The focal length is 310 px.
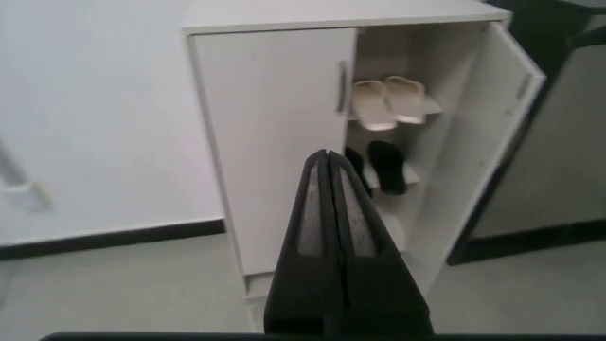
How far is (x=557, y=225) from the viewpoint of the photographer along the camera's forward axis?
1.085 meters

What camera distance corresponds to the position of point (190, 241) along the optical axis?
1020mm

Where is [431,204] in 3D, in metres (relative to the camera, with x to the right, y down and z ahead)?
(0.308, 0.070, 0.733)

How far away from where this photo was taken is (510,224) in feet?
3.160

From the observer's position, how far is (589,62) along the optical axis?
0.573 m

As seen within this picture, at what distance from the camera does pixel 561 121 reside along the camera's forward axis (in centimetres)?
65.8

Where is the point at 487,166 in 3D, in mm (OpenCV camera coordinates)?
(351, -15, 583)

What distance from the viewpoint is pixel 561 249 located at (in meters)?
1.138

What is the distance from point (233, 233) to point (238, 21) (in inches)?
16.40

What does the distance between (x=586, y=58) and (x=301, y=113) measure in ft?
1.761

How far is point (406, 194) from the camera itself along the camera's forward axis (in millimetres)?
839

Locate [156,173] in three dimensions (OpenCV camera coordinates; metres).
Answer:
(-0.401, -0.002, 0.859)

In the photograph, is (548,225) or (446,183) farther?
(548,225)

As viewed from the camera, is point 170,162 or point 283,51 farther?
point 170,162

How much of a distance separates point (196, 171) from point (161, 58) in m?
0.320

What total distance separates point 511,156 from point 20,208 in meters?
1.270

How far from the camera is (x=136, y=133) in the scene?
773 millimetres

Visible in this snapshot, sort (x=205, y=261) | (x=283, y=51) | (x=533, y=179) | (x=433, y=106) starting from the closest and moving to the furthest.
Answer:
1. (x=283, y=51)
2. (x=433, y=106)
3. (x=533, y=179)
4. (x=205, y=261)

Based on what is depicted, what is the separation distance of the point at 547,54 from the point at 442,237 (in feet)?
1.400

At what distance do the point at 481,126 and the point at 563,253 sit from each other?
36.88 inches

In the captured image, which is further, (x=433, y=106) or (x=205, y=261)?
(x=205, y=261)

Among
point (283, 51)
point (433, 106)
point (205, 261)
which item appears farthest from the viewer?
point (205, 261)

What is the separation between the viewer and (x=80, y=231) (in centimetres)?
94.3
